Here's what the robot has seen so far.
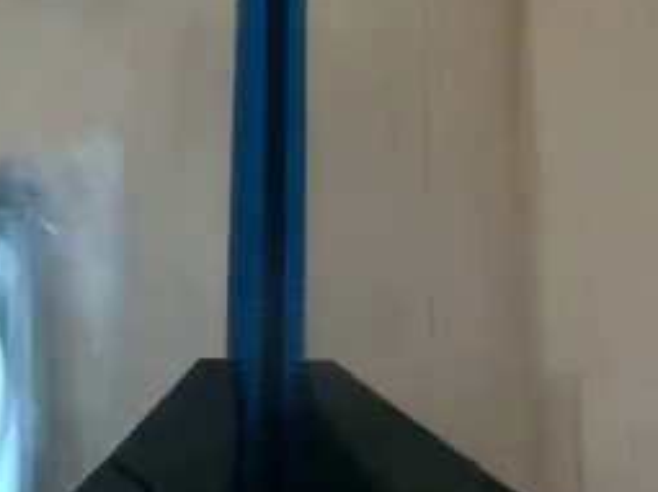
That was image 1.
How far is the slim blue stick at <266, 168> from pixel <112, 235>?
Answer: They're about 3.2 cm apart.
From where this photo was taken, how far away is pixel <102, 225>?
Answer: Roughly 13.0 cm.
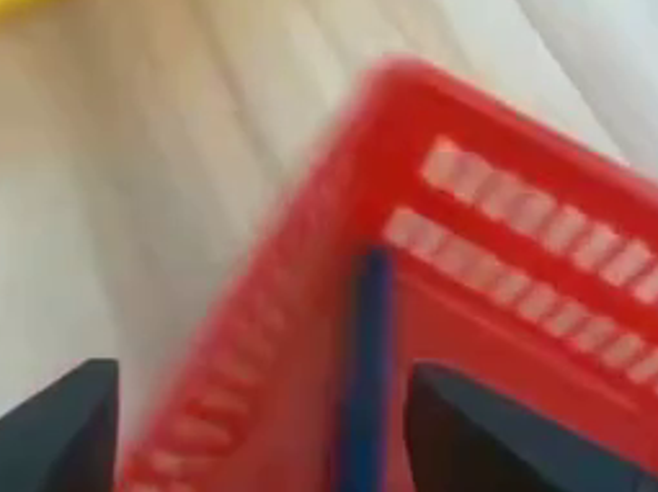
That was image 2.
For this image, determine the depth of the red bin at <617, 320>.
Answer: 19.8 cm from the camera.
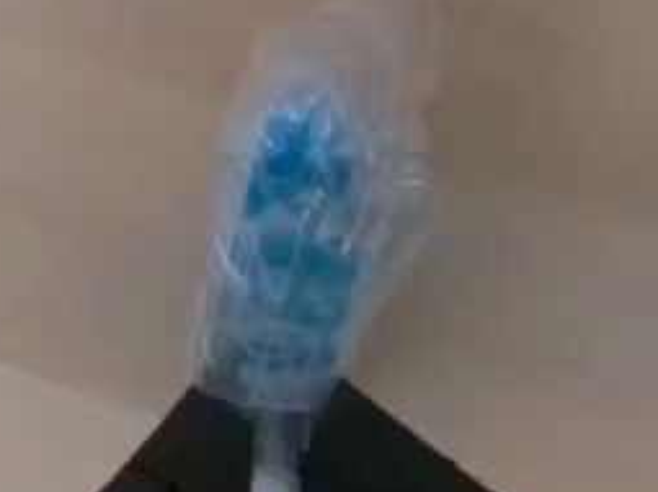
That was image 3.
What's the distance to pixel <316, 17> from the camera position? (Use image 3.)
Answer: 8.9 cm.
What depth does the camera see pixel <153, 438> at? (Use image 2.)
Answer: Maybe 13.8 cm.
